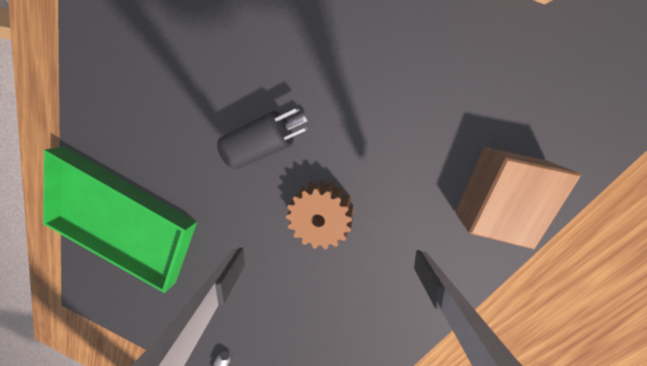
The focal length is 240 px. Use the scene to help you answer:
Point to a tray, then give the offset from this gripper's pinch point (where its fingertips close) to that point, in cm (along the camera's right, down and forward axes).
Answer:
(114,218), offset (-20.5, -0.5, 10.8)

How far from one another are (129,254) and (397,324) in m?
0.272

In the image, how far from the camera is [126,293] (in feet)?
0.904

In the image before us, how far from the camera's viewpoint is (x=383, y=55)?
0.146 meters

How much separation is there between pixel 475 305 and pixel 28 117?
0.417 metres

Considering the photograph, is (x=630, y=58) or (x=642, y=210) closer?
(x=630, y=58)

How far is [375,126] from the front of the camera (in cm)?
16.1

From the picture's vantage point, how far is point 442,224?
0.176 meters

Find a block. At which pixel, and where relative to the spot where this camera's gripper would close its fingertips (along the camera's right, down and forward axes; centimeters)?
[514, 197], offset (10.2, -3.1, 0.7)

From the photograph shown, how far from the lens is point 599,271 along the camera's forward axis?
0.549ft

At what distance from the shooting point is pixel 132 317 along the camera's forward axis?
0.290 m

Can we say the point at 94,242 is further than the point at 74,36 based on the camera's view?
Yes

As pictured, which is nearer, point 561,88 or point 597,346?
point 561,88

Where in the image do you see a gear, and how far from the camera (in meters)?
(323, 207), 0.167 meters

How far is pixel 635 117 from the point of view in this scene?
0.439 ft

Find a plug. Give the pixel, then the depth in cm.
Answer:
(259, 139), 15.2 cm

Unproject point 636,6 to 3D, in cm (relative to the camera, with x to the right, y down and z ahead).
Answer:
(15.4, -8.7, 11.9)

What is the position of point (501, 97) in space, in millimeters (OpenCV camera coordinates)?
(105, -51, 142)

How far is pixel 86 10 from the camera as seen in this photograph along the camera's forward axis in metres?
0.171

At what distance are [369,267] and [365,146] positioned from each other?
0.334 ft

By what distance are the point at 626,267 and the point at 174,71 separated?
0.342m
